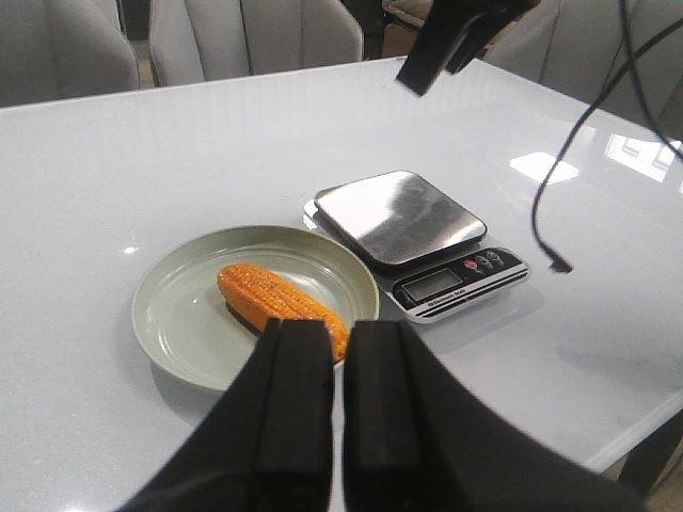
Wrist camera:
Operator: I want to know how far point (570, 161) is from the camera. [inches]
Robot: 29.2in.
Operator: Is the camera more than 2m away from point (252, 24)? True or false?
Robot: False.
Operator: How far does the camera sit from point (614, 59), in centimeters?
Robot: 107.3cm.
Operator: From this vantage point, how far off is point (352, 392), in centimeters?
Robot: 9.3cm.
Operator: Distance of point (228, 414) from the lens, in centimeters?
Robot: 8.0cm.
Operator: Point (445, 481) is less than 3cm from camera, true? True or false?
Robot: False.
